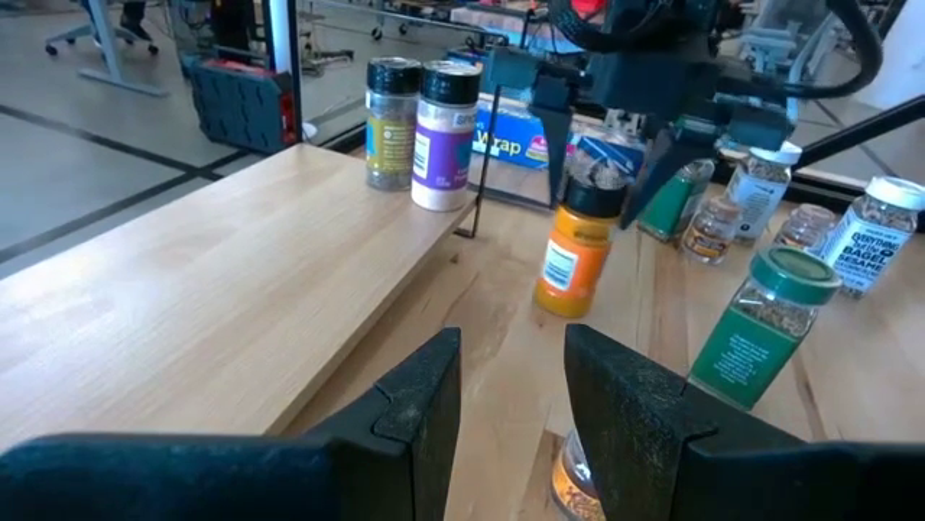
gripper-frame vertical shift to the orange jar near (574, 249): 4.8 cm down
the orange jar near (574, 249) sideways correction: 6.6 cm to the right
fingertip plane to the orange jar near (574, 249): 22.0 cm
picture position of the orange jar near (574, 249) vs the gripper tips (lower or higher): higher
